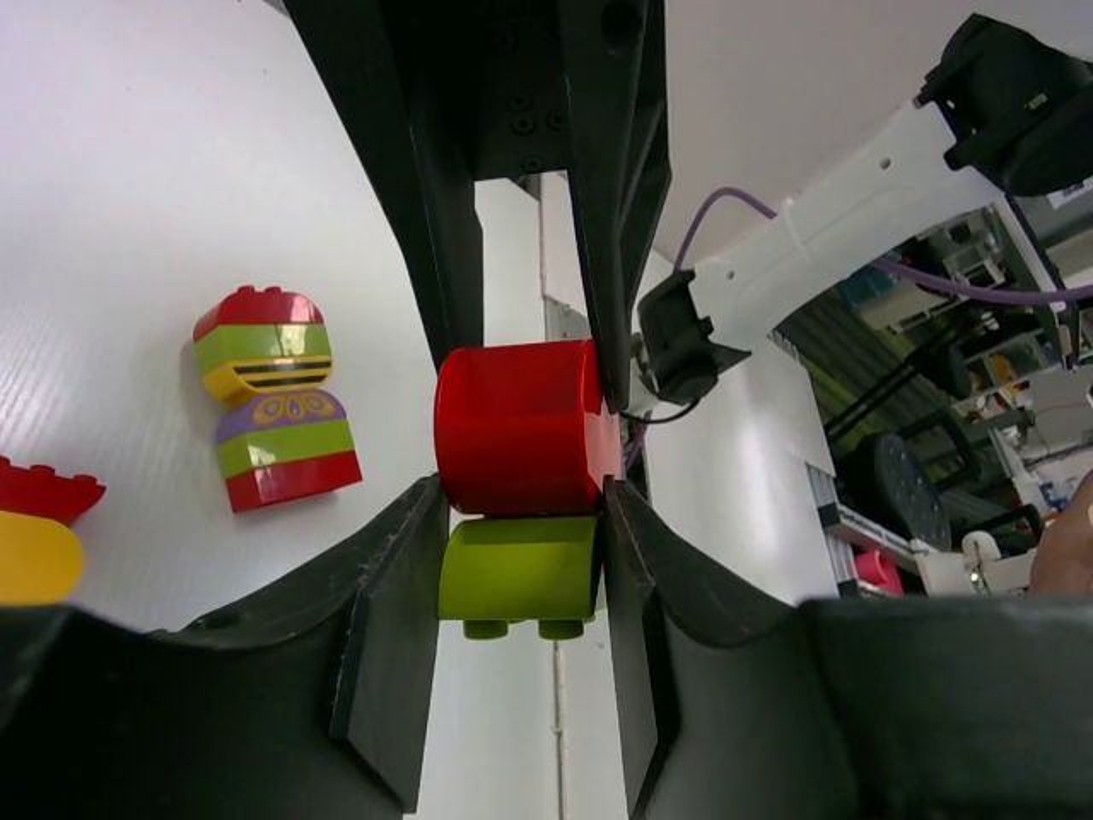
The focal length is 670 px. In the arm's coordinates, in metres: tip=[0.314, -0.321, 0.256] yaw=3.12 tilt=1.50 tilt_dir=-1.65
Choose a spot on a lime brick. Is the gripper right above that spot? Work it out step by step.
Lime brick: at (518, 574)
Going straight down, the gripper lands at: (522, 494)
Gap right in the image ≈ -0.005 m
Gap up in the image ≈ -0.022 m
Image right, in the arm's axes = (cos(yaw), sin(yaw)) = (cos(3.12), sin(3.12)) = (-1.000, 0.022)
Image up, in the arm's axes = (-sin(yaw), cos(yaw)) = (-0.022, -1.000)
Move = gap right × image right + gap up × image up = -0.005 × (-1.000, 0.022) + (-0.022) × (-0.022, -1.000) = (0.005, 0.022) m
Goal = tip + move = (0.314, -0.321) + (0.005, 0.022) = (0.319, -0.299) m
Length of the move = √(0.005² + 0.022²) = 0.023 m
Lined up (within 0.02 m)? 0.023 ≥ 0.02, so no
